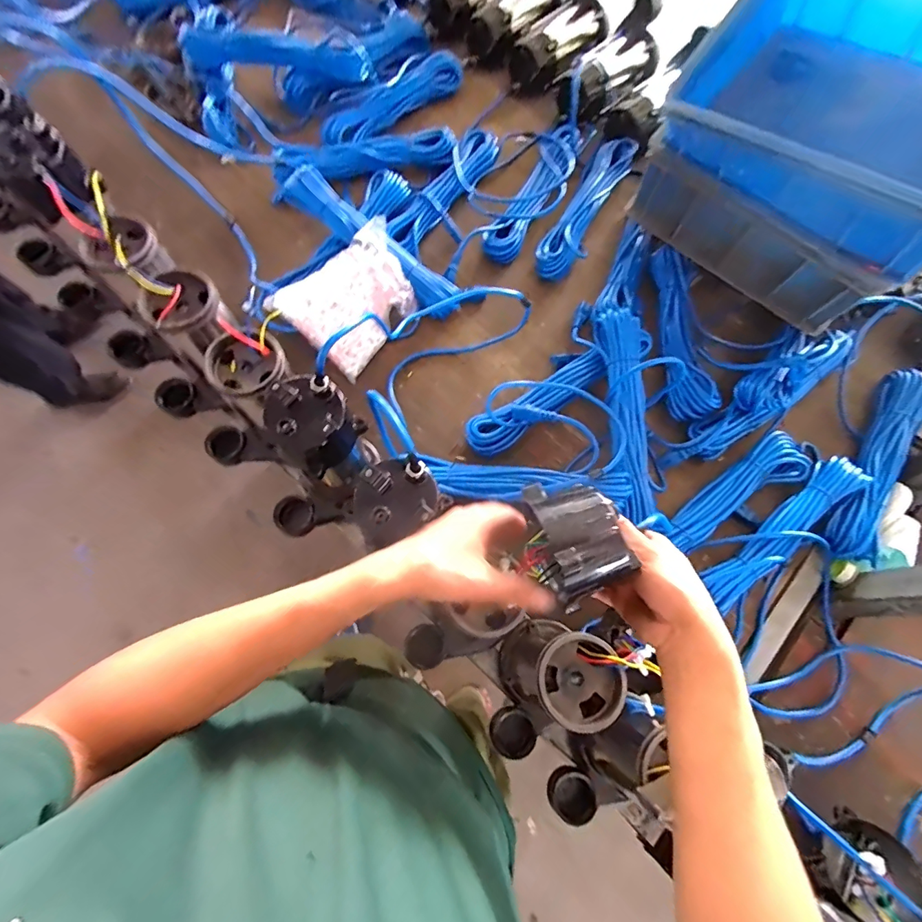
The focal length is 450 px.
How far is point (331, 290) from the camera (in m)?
0.689
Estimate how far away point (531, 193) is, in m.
0.839
